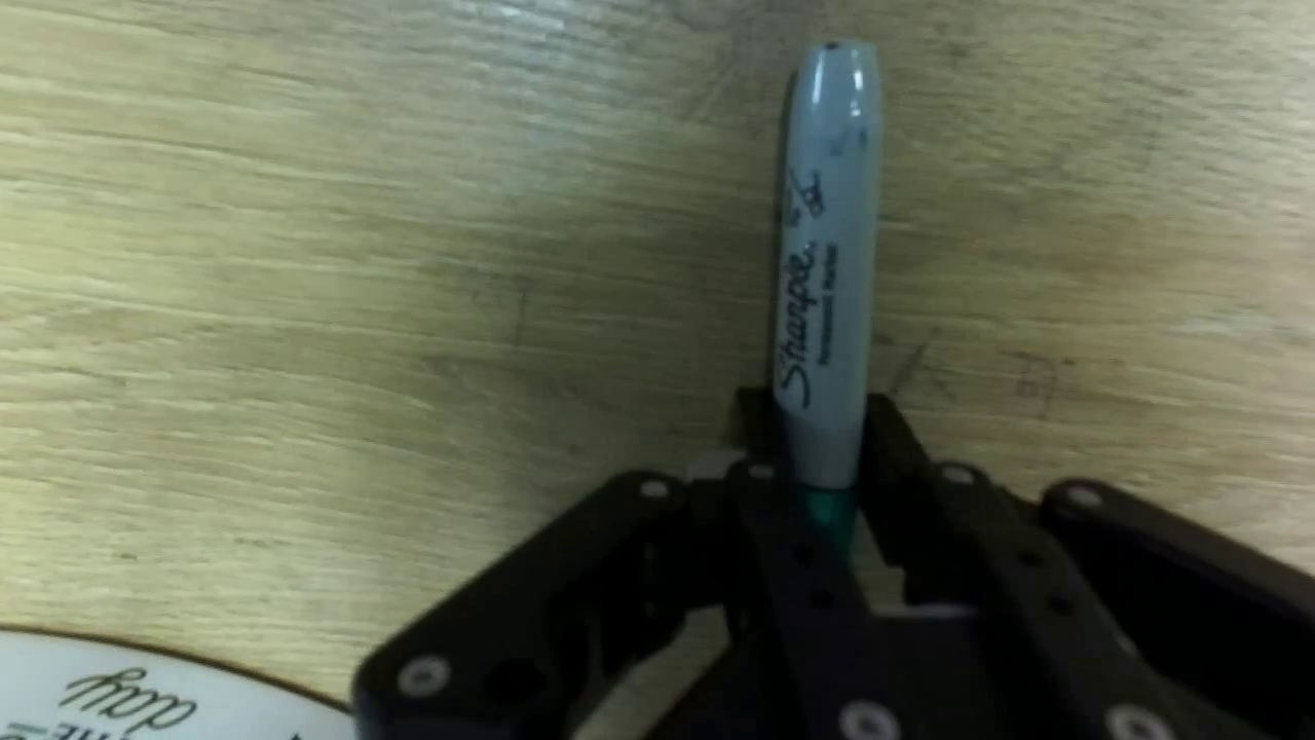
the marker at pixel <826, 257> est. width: 1.8 centimeters.
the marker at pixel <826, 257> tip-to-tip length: 8.6 centimeters.
